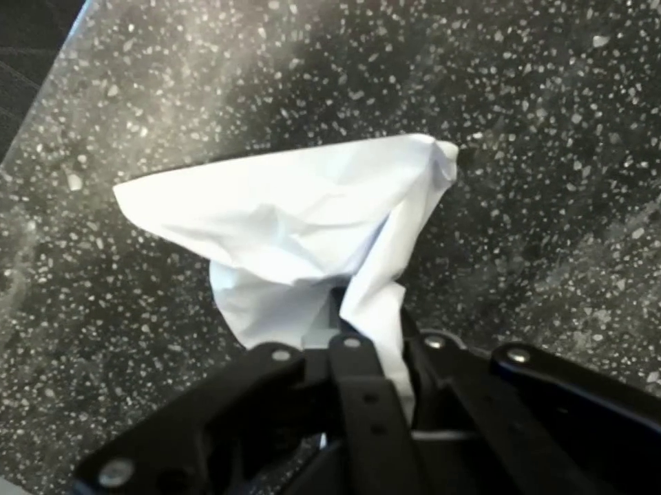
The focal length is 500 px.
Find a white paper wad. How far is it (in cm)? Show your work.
Location: (284, 220)
Opposite edges: (133, 223), (401, 273)
Apparent span = sqrt((401 - 133)^2 + (273 - 223)^2) = 273 px
Actual span ≈ 9.1 cm
Depth = focal length * actual span / apparent span = 500 * 9.1 / 273 = 16.7 cm
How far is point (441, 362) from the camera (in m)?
0.12
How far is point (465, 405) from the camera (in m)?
0.10
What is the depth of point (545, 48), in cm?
15.4
